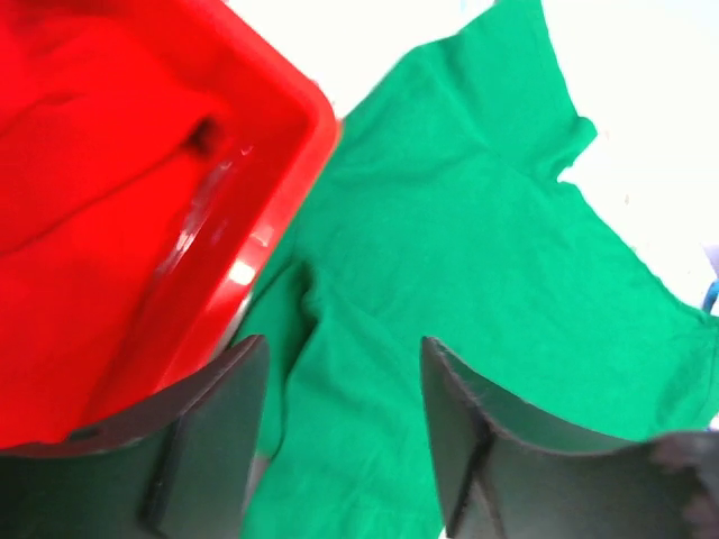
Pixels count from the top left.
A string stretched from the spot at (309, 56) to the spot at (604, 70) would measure 13.2 inches.
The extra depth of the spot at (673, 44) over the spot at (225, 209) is 11.5 inches.
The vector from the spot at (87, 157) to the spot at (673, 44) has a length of 24.7 inches.
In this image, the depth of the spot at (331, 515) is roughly 11.7 inches.
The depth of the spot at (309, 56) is 10.9 inches.
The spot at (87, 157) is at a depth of 7.0 inches.
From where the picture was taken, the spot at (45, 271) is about 7.2 inches away.
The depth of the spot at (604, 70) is 17.5 inches.
